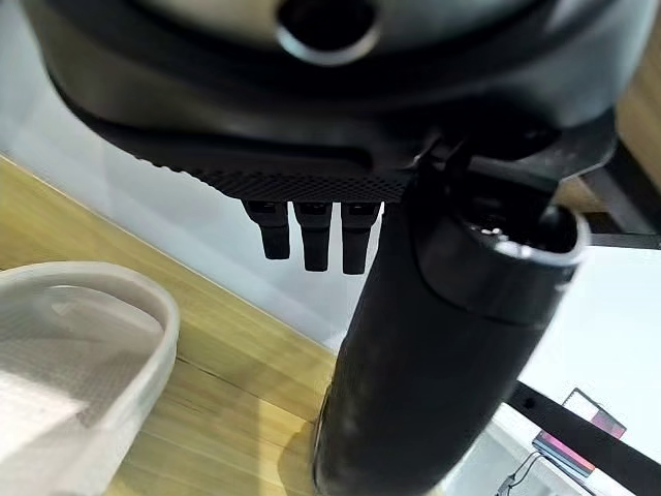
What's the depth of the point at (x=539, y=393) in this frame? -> 10.9in
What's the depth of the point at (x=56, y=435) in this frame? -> 6.2in
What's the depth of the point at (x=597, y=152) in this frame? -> 2.2in
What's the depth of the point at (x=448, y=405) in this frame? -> 2.7in
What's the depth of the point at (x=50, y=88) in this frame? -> 10.6in
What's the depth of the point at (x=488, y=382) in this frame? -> 2.5in
